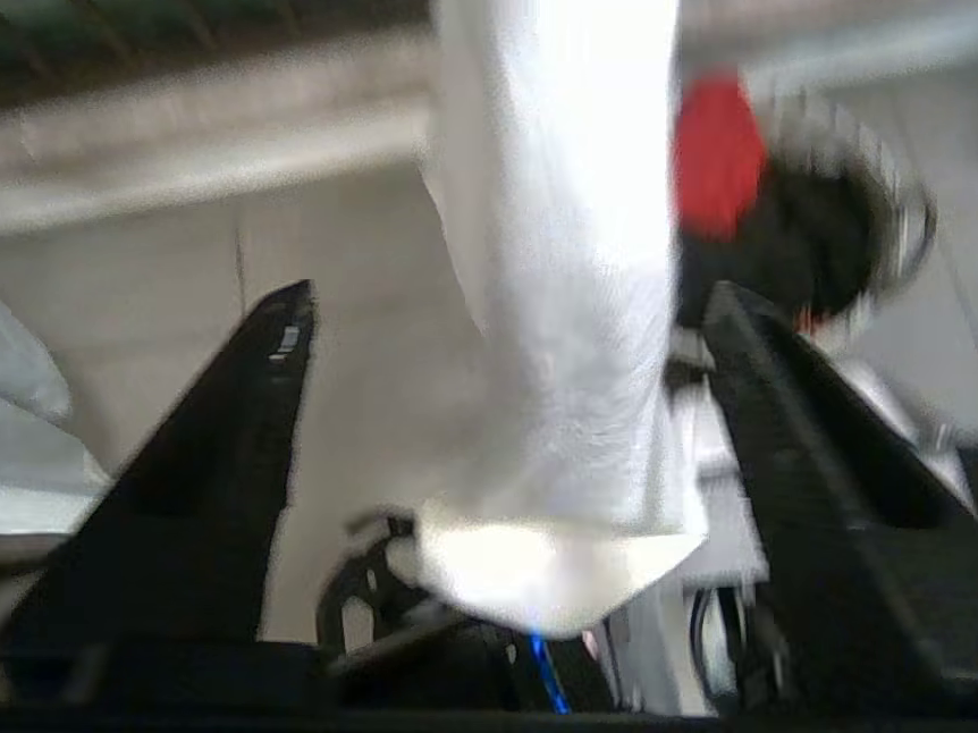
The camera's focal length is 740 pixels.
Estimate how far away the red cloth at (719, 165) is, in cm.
90.3
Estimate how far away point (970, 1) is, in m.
1.03
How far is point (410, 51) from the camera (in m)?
1.12
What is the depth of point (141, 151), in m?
1.16
